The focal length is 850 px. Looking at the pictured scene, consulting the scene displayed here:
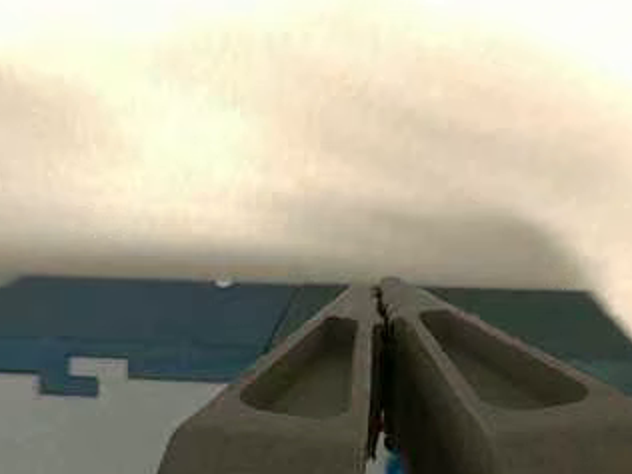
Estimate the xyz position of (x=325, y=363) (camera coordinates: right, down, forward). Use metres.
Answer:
(0.001, 0.015, 0.102)

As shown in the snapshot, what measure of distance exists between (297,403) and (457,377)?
0.062 ft

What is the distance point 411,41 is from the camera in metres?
0.29

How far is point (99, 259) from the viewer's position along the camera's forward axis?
0.32 m

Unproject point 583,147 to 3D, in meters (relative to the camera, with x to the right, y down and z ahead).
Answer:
(0.093, -0.032, 0.292)

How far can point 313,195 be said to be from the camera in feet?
1.00

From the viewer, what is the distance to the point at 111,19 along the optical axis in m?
0.30

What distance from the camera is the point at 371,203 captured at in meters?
0.30

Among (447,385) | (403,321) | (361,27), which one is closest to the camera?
(447,385)

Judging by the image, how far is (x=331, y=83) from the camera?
0.30 meters

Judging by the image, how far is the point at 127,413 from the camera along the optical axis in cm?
23.2

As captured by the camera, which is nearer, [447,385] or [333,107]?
[447,385]

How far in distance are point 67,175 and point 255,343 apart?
0.401 feet

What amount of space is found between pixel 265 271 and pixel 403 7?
4.19 inches

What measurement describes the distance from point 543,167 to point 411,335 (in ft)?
0.64

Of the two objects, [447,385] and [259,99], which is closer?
[447,385]

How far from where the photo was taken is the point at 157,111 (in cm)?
30.6

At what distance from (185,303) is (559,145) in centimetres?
13.8

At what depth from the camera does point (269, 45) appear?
0.30 meters

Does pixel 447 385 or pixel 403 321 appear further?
pixel 403 321

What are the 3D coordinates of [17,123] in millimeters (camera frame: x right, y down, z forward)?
(-110, -42, 312)

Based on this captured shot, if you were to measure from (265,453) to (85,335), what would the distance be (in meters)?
0.17

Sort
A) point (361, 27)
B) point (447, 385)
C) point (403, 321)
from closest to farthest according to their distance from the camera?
point (447, 385), point (403, 321), point (361, 27)
